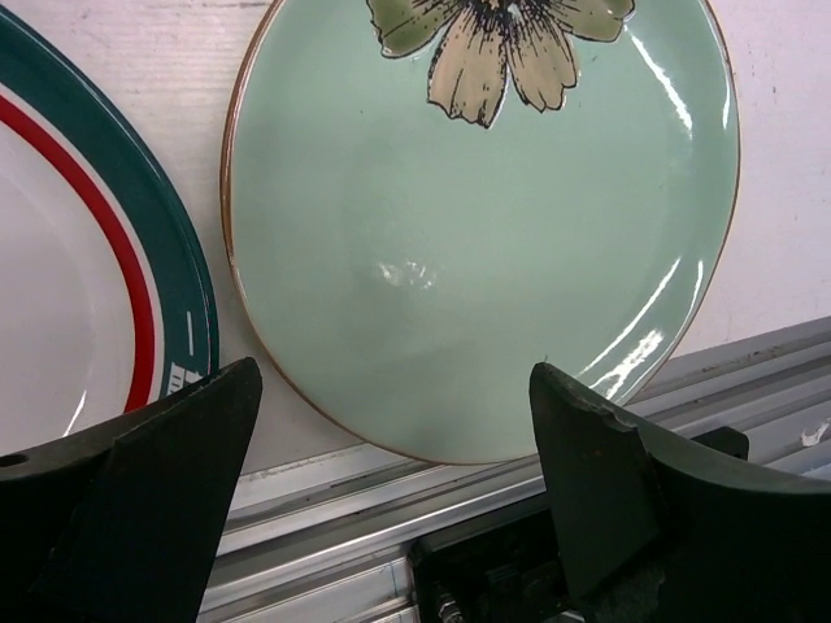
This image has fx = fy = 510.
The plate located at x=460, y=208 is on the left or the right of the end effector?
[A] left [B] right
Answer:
[B]
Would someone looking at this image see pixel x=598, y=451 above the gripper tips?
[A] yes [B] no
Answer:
[B]
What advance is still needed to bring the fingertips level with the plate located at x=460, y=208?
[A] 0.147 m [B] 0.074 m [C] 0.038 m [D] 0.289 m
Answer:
[B]
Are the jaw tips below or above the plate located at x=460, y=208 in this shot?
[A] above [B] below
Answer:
[B]
